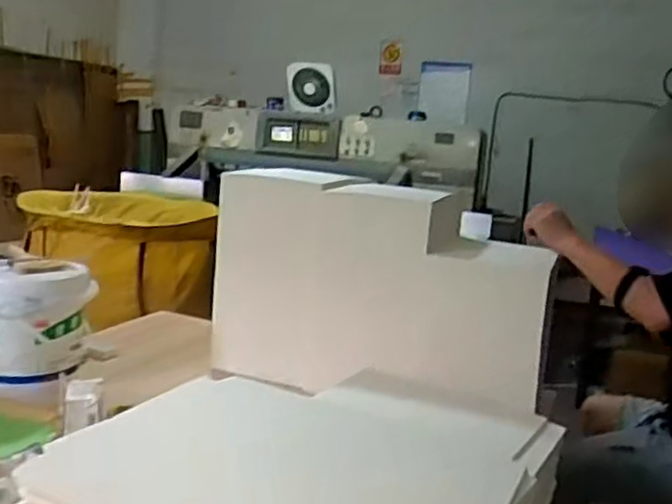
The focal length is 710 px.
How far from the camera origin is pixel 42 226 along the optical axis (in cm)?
256.9

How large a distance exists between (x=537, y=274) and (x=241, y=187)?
2.225ft

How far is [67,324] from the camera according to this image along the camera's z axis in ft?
4.84

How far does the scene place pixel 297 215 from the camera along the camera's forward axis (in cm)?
159.1

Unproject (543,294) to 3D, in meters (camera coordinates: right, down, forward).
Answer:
(0.404, 0.083, 1.379)

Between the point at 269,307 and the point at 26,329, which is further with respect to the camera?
the point at 269,307

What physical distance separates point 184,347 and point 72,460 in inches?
46.43

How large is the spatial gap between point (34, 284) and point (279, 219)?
1.744 ft

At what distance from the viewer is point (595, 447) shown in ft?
4.72

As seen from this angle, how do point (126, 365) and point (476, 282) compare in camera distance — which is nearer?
point (476, 282)

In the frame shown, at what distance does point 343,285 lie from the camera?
62.41 inches

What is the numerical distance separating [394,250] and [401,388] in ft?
1.01

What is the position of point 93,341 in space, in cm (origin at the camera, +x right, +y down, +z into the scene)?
(-57.8, 21.4, 169.1)

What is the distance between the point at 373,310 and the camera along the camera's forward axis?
1562 mm

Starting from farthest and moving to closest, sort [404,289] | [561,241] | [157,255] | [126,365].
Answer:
[157,255], [126,365], [404,289], [561,241]

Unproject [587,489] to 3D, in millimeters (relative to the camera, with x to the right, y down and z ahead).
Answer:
(530, 499, 1492)

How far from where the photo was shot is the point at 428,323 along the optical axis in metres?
1.50

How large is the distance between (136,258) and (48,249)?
33.2cm

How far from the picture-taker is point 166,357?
1.76m

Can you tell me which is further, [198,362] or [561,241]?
[198,362]

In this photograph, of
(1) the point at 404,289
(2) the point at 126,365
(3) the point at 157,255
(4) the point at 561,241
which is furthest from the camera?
(3) the point at 157,255

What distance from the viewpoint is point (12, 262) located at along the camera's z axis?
1.53 metres

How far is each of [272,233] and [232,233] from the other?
97 millimetres
